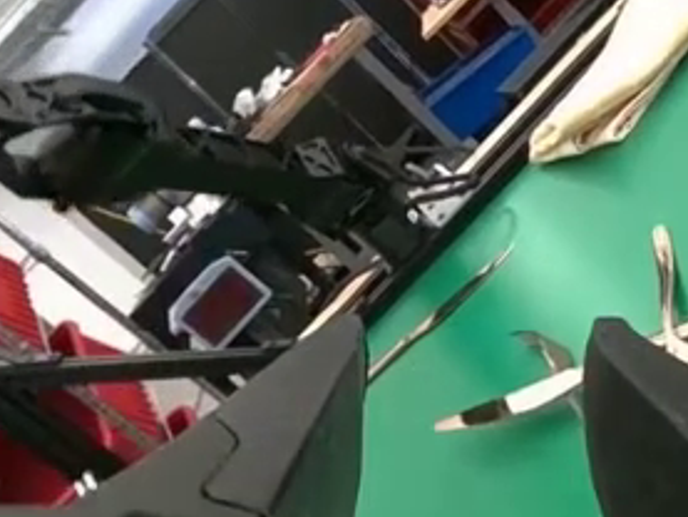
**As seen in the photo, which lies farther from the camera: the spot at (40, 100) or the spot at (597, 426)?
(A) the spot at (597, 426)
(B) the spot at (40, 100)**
B

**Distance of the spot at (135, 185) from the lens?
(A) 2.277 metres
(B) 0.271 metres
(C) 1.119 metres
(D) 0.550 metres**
D

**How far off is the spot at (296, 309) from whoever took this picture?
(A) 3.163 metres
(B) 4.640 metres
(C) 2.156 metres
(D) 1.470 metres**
A

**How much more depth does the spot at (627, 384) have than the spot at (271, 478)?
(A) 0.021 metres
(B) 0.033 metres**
A

